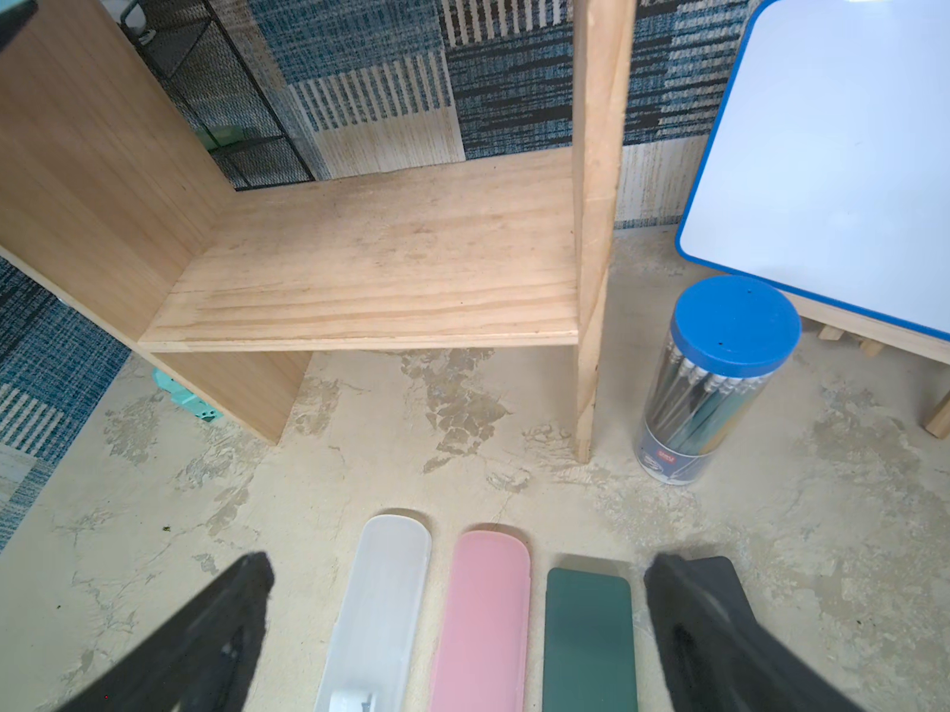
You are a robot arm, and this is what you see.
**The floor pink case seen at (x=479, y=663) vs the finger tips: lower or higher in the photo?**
lower

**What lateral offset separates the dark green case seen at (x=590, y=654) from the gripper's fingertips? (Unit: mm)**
106 mm right

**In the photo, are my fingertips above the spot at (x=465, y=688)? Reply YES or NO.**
YES

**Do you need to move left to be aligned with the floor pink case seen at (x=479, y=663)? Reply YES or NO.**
NO

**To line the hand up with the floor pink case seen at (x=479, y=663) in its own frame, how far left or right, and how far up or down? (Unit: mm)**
17 mm right / 298 mm down

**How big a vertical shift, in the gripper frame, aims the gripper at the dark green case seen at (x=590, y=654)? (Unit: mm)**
264 mm down

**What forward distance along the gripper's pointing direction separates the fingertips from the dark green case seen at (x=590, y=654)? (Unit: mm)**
approximately 128 mm

